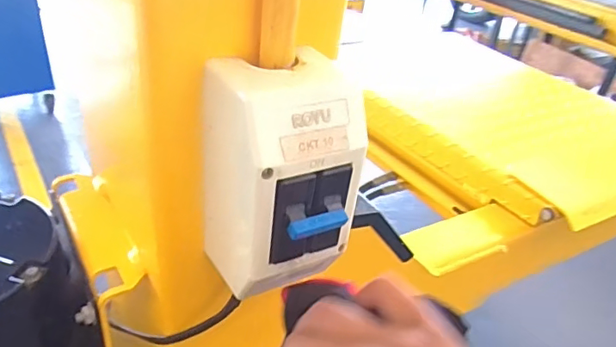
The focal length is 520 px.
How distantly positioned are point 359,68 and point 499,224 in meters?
0.492

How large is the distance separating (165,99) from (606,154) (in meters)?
0.906

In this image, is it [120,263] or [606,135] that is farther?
[606,135]

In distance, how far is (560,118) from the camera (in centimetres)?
106.5

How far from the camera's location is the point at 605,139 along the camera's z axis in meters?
1.005

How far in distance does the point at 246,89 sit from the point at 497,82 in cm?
106.5

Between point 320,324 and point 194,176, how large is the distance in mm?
130

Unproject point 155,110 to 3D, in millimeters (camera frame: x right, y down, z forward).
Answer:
(-89, -37, 300)

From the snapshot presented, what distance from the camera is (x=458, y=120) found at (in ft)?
3.425

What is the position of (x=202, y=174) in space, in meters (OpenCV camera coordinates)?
(-0.068, 0.001, 0.330)

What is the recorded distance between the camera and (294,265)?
308 millimetres

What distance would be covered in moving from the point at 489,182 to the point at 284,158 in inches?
27.36

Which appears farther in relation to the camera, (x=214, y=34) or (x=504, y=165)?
(x=504, y=165)

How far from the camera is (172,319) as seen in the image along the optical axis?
38.5cm

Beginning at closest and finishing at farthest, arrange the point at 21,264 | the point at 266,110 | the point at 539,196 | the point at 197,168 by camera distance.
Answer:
the point at 266,110 < the point at 197,168 < the point at 21,264 < the point at 539,196

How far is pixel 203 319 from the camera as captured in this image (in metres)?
0.385

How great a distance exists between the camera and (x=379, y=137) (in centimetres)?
107.6

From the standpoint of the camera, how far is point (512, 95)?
3.735 feet

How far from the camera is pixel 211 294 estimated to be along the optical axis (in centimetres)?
37.8

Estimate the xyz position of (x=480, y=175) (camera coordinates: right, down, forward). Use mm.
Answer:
(289, 4, 896)

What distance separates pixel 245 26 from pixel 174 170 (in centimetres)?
9.9

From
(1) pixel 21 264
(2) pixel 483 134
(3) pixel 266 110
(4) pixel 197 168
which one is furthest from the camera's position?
(2) pixel 483 134

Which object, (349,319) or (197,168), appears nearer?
(349,319)
